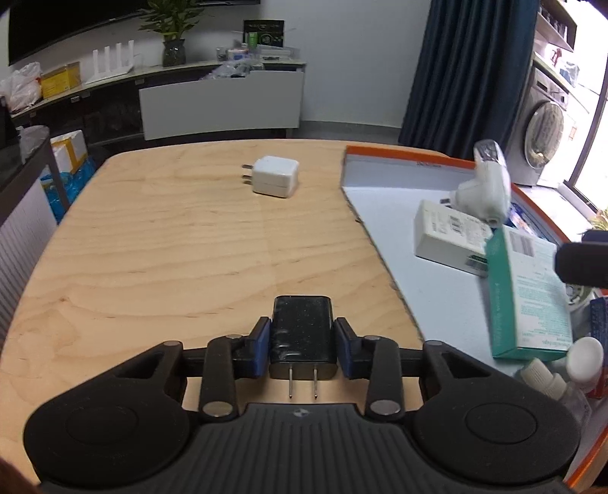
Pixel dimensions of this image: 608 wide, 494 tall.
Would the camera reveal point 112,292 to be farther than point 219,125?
No

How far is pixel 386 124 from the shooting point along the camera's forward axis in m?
1.61

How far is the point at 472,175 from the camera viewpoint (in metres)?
0.33

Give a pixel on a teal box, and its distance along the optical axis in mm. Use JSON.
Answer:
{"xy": [526, 300], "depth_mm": 151}

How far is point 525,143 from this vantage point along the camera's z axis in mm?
1244

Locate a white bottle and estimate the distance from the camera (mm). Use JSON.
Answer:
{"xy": [485, 190], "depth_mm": 231}

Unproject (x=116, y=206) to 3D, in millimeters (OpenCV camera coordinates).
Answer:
(-199, -56, 252)

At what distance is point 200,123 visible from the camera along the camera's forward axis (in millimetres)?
918

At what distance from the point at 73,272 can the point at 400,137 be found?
67.99 inches

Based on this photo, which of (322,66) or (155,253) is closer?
(155,253)

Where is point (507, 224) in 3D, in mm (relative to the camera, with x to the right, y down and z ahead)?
(220, -37, 246)

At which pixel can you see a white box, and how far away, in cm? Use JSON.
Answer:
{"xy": [448, 236], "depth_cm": 21.5}

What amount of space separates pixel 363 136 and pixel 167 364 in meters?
1.77

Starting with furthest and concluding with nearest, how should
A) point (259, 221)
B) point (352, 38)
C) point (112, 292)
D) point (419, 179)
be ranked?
point (352, 38), point (419, 179), point (259, 221), point (112, 292)

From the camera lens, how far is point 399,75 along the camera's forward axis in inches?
53.49

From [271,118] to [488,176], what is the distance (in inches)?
37.03

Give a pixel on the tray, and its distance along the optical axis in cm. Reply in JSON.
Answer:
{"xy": [403, 154], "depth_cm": 29.1}

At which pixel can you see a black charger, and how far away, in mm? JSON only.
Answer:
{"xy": [302, 334], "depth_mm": 146}

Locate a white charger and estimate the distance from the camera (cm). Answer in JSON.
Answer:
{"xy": [274, 177], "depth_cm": 26.5}

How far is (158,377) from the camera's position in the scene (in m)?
0.07

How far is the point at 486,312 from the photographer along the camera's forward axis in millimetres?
192

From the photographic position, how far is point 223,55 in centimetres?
94.2

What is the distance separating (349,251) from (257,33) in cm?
132.0
